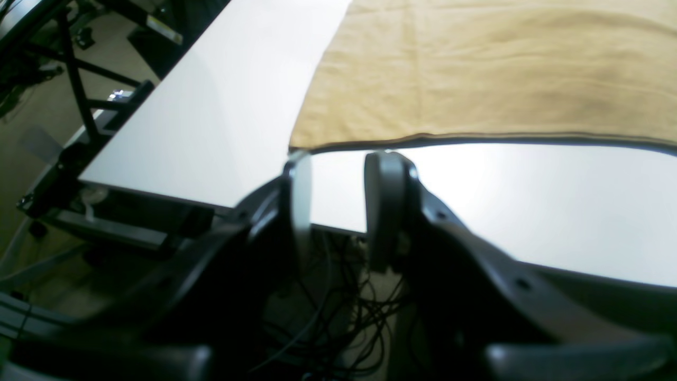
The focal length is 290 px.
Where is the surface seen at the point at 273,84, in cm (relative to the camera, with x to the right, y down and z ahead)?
(-7.0, -10.8, 28.4)

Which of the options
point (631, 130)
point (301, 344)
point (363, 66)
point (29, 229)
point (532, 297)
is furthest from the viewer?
point (29, 229)

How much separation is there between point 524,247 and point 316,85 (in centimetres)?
21.1

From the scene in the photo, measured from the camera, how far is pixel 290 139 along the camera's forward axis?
0.781 feet

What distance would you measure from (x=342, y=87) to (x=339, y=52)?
0.190 ft

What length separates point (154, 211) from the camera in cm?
73.7

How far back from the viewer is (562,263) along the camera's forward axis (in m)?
0.15

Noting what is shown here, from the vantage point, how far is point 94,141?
82.2cm

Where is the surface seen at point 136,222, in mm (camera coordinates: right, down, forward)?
(-530, 74, 728)

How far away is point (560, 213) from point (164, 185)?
284 mm

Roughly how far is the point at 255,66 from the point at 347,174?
0.18 meters

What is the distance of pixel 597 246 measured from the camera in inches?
6.10

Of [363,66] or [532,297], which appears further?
[363,66]

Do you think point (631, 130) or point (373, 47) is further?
point (373, 47)

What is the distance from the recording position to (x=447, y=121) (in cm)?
21.5

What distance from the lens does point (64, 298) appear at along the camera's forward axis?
0.99m

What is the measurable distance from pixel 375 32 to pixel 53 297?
4.553ft

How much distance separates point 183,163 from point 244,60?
145 mm

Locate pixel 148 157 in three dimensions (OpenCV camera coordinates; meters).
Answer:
(-0.178, -0.032, 0.260)

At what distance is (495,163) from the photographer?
192 mm

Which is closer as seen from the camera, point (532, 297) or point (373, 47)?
point (532, 297)

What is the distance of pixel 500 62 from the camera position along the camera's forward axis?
0.24 metres

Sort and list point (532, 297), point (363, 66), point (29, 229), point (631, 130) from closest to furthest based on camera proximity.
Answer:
point (532, 297), point (631, 130), point (363, 66), point (29, 229)
